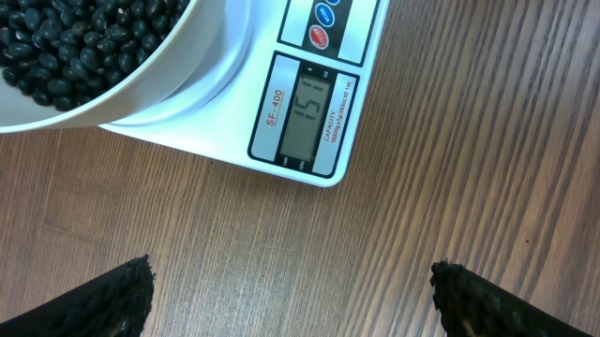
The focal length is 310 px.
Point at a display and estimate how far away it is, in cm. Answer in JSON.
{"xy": [309, 107], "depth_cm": 18.8}
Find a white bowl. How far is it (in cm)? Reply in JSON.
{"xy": [157, 79], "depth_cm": 11.5}
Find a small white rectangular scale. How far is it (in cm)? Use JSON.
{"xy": [276, 125], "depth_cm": 18.7}
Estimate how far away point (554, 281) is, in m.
0.20
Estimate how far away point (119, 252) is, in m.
0.21
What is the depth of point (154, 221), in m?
0.21
